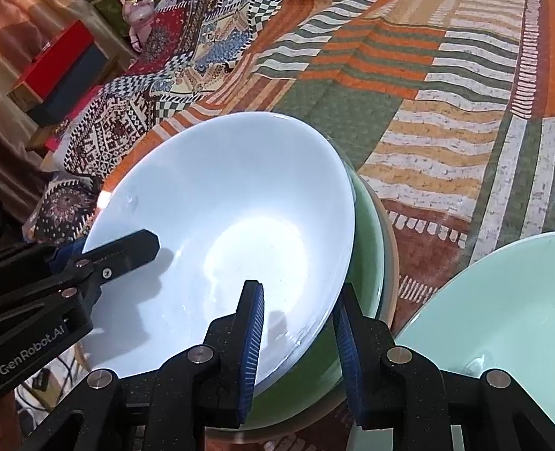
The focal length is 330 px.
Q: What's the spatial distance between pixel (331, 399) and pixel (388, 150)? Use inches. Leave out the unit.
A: 6.4
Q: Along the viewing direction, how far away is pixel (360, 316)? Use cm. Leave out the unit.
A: 9.5
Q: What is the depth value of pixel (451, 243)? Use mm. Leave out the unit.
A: 160
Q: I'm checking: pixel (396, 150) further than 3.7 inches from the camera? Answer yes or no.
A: Yes
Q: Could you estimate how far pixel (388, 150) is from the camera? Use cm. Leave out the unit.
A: 21.1
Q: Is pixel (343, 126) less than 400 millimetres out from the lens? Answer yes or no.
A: Yes
